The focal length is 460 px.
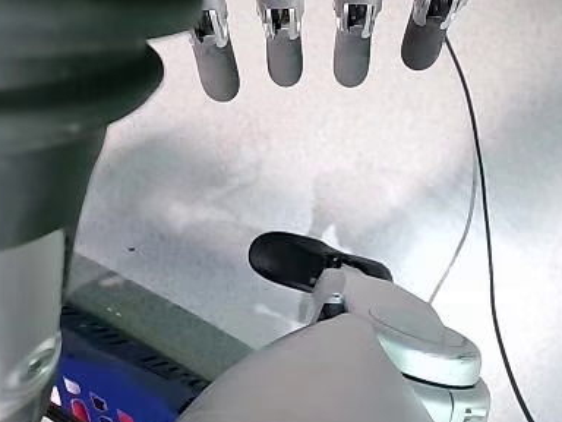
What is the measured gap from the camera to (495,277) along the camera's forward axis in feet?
1.934

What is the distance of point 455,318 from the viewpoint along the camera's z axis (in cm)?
60.9

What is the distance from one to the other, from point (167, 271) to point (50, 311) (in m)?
0.603

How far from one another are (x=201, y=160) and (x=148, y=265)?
0.164m

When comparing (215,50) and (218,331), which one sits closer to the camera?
(215,50)

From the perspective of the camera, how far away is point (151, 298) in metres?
0.656

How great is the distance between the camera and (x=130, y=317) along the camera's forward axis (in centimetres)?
65.5

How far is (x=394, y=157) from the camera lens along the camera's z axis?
24.91 inches

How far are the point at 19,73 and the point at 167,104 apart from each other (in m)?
0.661

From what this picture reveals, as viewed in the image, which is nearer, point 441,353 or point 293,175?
point 441,353

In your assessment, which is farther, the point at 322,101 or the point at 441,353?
the point at 322,101

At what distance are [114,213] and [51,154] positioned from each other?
65.3 cm

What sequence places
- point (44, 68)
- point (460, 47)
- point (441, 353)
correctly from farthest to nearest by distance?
point (460, 47) > point (441, 353) > point (44, 68)

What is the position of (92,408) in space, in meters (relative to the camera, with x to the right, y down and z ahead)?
(-0.141, 0.148, 0.372)

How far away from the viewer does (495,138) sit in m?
0.592

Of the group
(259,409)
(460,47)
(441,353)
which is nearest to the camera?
(259,409)

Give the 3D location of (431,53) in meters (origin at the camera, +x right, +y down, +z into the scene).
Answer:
(0.056, -0.059, 0.167)

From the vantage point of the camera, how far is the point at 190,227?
2.175ft

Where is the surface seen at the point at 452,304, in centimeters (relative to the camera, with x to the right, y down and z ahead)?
(22.6, 12.1, 60.7)

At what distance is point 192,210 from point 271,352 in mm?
495

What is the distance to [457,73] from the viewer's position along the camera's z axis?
62.1 centimetres

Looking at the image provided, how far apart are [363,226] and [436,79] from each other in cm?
22.8

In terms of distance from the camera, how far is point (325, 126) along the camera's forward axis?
651 mm
